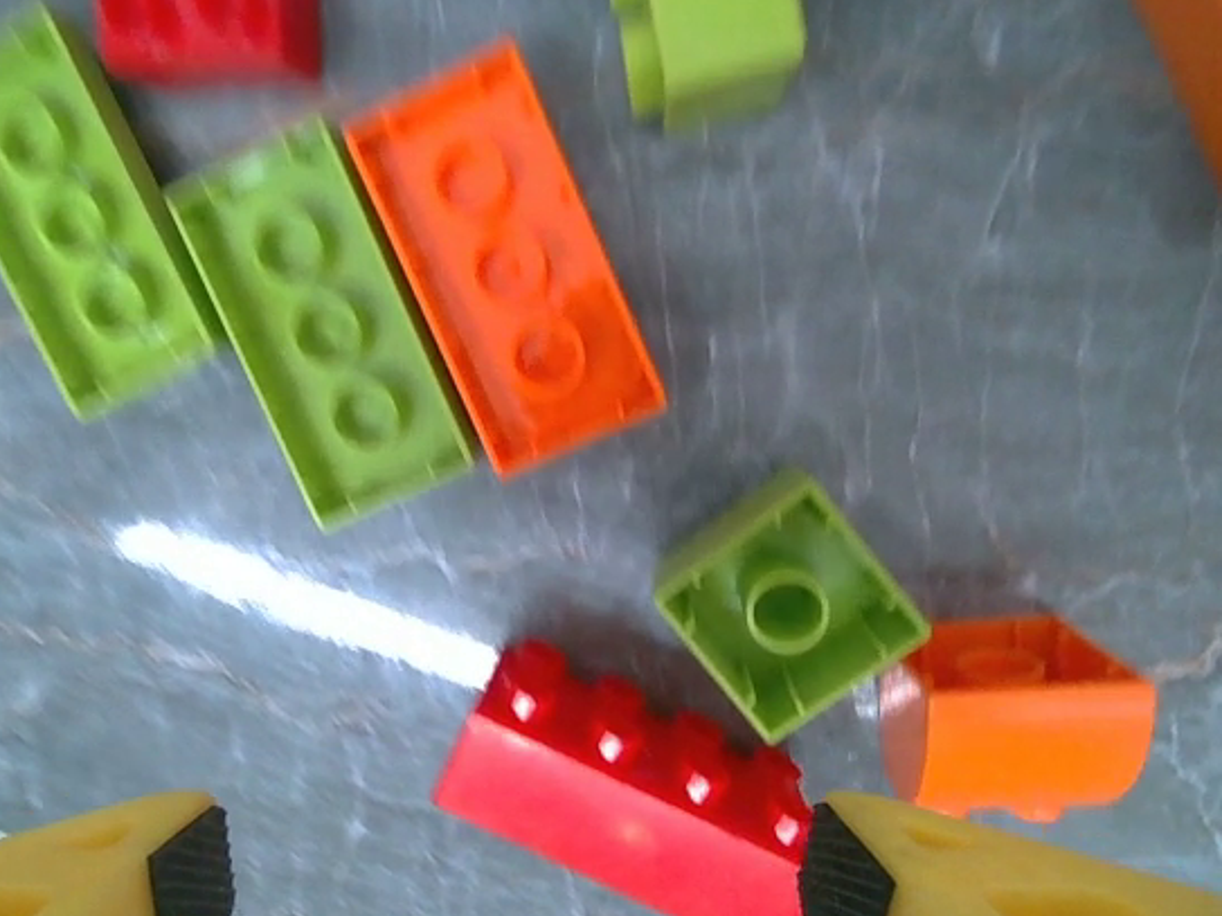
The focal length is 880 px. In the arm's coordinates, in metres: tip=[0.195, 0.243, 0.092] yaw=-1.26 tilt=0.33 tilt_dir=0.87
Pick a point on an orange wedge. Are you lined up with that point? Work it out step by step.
Orange wedge: at (1020, 714)
Where the gripper would land: (586, 614)
Gap right in the image ~ 0.068 m
Gap up in the image ~ -0.004 m
Image right, in the arm's axes = (cos(yaw), sin(yaw)) = (cos(-1.26), sin(-1.26)) = (0.306, -0.952)
Image up, in the arm's axes = (-sin(yaw), cos(yaw)) = (0.952, 0.306)
Move = gap right * image right + gap up * image up = 0.068 * (0.306, -0.952) + (-0.004) * (0.952, 0.306) = (0.017, -0.066) m
Goal = tip + move = (0.195, 0.243) + (0.017, -0.066) = (0.212, 0.177) m
Distance to move = sqrt(0.017**2 + (-0.066)**2) = 0.068 m
Lined up (within 0.02 m)? 0.068 >= 0.02, so no
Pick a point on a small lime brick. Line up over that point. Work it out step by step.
Small lime brick: at (788, 606)
Where the gripper would land: (586, 614)
Gap right in the image ~ 0.035 m
Gap up in the image ~ 0.008 m
Image right, in the arm's axes = (cos(yaw), sin(yaw)) = (cos(-1.26), sin(-1.26)) = (0.306, -0.952)
Image up, in the arm's axes = (-sin(yaw), cos(yaw)) = (0.952, 0.306)
Move = gap right * image right + gap up * image up = 0.035 * (0.306, -0.952) + 0.008 * (0.952, 0.306) = (0.018, -0.031) m
Goal = tip + move = (0.195, 0.243) + (0.018, -0.031) = (0.213, 0.212) m
Distance to move = sqrt(0.018**2 + (-0.031)**2) = 0.036 m
Lined up before moving (within 0.02 m)? 0.036 >= 0.02, so no
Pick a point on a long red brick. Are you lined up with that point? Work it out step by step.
Long red brick: at (638, 800)
Where the gripper would land: (586, 614)
Gap right in the image ~ 0.011 m
Gap up in the image ~ -0.021 m
Image right, in the arm's axes = (cos(yaw), sin(yaw)) = (cos(-1.26), sin(-1.26)) = (0.306, -0.952)
Image up, in the arm's axes = (-sin(yaw), cos(yaw)) = (0.952, 0.306)
Move = gap right * image right + gap up * image up = 0.011 * (0.306, -0.952) + (-0.021) * (0.952, 0.306) = (-0.017, -0.017) m
Goal = tip + move = (0.195, 0.243) + (-0.017, -0.017) = (0.178, 0.226) m
Distance to move = sqrt((-0.017)**2 + (-0.017)**2) = 0.024 m
Lined up (within 0.02 m)? 0.024 >= 0.02, so no
